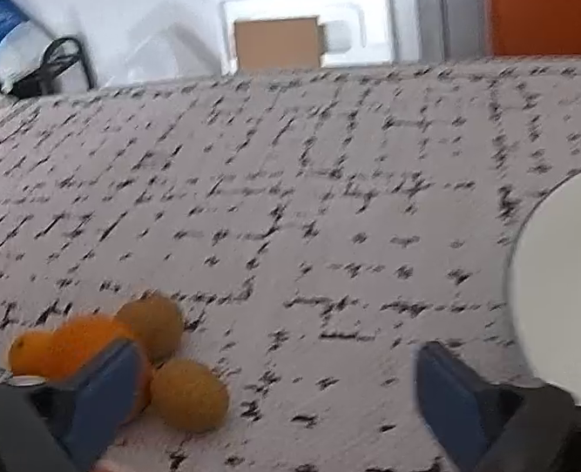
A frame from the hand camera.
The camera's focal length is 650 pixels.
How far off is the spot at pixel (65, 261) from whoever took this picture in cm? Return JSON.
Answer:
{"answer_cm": 31.2}
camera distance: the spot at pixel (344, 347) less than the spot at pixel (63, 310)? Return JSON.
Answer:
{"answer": true}
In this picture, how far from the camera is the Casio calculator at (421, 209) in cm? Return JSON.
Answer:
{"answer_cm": null}
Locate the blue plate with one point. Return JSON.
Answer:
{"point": null}
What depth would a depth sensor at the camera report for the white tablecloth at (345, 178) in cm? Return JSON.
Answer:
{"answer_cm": 34.2}
